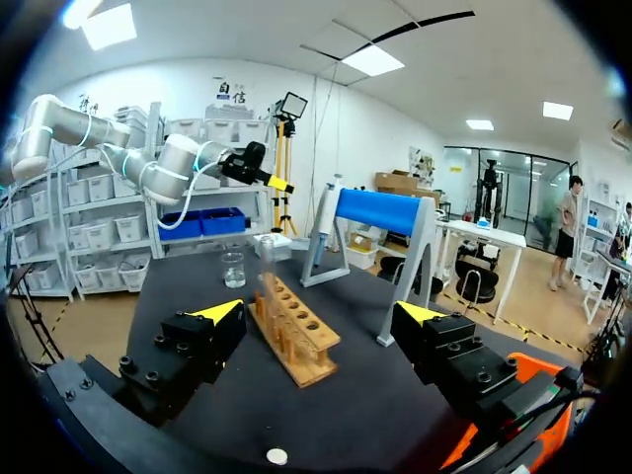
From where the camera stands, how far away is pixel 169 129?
1605 mm

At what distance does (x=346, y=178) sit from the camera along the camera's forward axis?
124.45 inches

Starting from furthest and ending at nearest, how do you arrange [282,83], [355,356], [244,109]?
[282,83] > [244,109] > [355,356]

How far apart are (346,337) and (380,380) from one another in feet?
0.406

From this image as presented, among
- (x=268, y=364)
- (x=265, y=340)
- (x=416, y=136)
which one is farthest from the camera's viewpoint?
(x=416, y=136)

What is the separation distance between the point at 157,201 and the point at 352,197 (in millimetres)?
475

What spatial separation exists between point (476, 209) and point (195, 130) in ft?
11.925

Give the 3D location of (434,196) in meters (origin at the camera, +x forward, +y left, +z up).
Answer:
(3.350, -2.086, 0.630)

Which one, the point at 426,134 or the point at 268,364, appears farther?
the point at 426,134

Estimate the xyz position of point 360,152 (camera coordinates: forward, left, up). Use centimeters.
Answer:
(323.1, -67.1, 128.8)

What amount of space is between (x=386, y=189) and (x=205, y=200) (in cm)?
279.5

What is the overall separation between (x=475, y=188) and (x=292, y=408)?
6219 mm

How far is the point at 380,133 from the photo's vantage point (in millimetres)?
3418

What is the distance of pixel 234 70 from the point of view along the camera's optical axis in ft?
6.091

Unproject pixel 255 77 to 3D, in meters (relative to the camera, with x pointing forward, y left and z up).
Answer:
(2.029, 0.825, 1.945)

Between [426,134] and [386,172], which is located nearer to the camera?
[386,172]

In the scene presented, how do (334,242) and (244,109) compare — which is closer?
(244,109)

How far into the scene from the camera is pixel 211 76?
5.682 ft

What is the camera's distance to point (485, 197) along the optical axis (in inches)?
88.55

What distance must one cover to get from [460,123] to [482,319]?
4369mm

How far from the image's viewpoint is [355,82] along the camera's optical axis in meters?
2.647

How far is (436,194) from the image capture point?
3.383 metres

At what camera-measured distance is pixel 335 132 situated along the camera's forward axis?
2881mm
